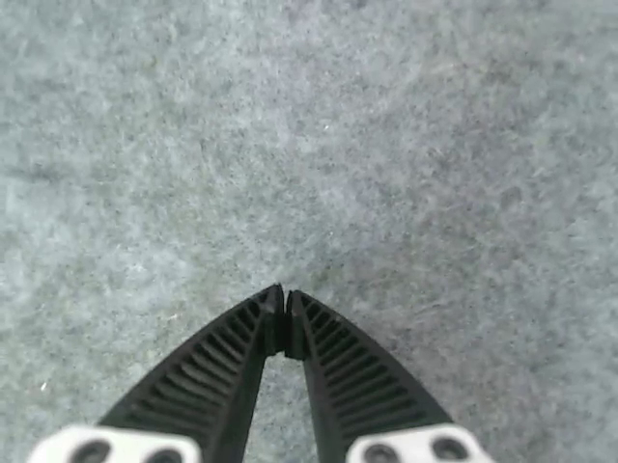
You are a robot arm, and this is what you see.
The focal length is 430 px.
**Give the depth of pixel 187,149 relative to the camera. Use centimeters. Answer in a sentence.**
Measured from the camera, pixel 187,149 is 13.9 cm away.

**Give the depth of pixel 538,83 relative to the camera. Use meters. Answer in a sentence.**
The z-distance from the camera to pixel 538,83 is 0.135 m.

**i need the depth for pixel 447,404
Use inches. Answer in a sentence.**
Relative to the camera, pixel 447,404 sits at a depth of 5.1 in.

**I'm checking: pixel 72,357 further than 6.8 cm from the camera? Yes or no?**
yes

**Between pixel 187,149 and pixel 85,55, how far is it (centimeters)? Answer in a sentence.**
The distance from pixel 85,55 to pixel 187,149 is 4.7 cm.

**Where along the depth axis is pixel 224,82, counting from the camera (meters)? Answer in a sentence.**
Pixel 224,82 appears at a camera distance of 0.140 m.

